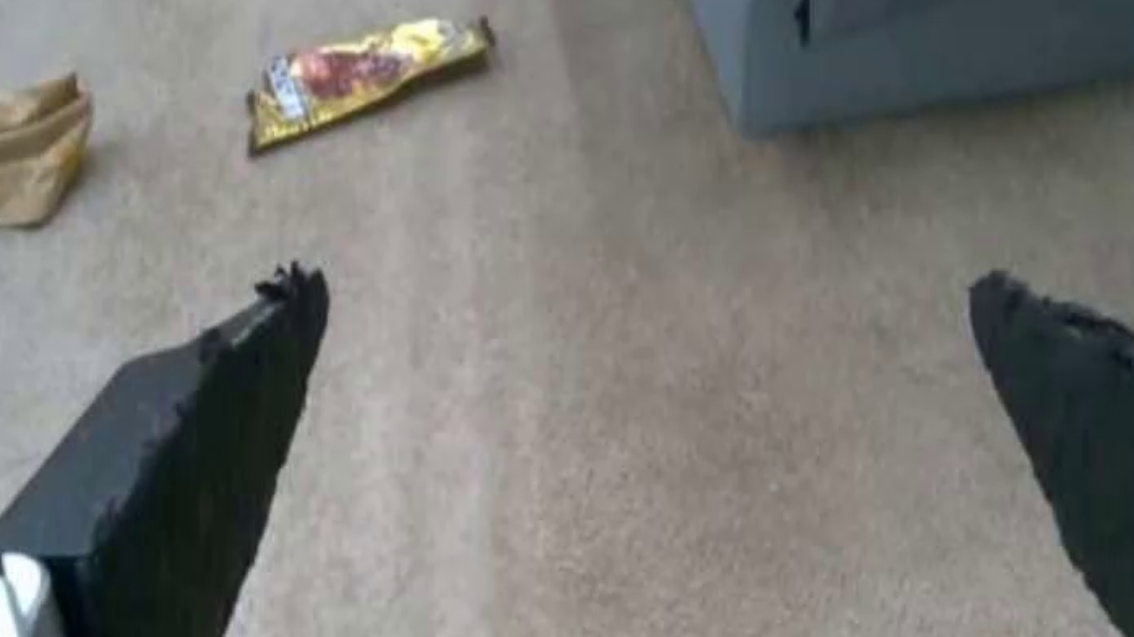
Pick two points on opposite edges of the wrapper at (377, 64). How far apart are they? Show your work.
Real span ≈ 20.1 cm
Edges: (247, 113), (487, 24)
Span in pixels = √((487 − 247)² + (113 − 24)²) = 256 px
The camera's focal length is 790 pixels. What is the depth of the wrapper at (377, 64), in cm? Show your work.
Distance from the camera = focal length × real span / span in pixels = 790 × 20.1 / 256 = 62.0 cm
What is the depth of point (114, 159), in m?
0.63
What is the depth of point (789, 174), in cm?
57.1
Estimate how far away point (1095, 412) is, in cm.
9.6
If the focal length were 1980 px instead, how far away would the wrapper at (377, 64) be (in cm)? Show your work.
Distance from the camera = focal length × real span / span in pixels = 1980 × 20.1 / 256 = 155.5 cm
